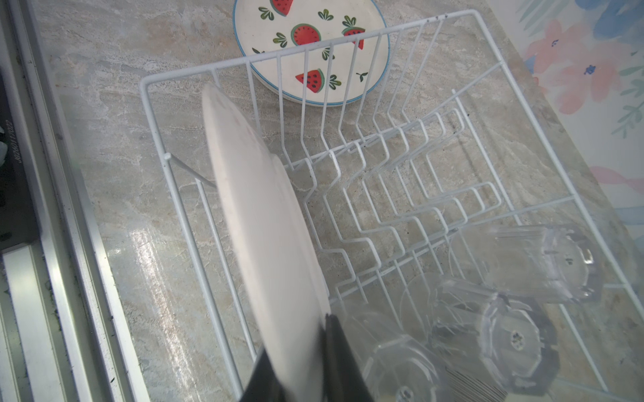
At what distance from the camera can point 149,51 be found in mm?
280

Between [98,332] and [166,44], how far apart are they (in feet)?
1.025

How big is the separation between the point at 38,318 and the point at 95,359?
2.38 inches

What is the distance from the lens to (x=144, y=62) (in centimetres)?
27.6

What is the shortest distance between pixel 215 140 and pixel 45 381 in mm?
289

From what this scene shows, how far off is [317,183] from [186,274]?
0.562 ft

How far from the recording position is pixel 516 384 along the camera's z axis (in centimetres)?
16.2

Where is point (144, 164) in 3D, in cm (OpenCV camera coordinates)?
(-17.6, -3.8, 25.0)

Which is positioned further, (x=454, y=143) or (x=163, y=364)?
(x=454, y=143)

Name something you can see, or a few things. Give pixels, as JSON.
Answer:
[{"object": "white wire dish rack", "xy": [167, 156]}, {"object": "clear glass", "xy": [522, 260]}]

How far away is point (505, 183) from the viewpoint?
0.348 metres

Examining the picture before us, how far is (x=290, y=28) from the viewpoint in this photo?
0.298m

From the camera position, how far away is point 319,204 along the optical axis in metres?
0.279

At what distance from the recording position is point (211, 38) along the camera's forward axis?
0.987ft

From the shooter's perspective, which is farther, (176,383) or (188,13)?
(188,13)

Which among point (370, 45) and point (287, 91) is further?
point (370, 45)

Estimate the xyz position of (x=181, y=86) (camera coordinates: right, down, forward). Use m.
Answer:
(-0.150, -0.132, 0.278)

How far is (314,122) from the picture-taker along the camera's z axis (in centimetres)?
30.3
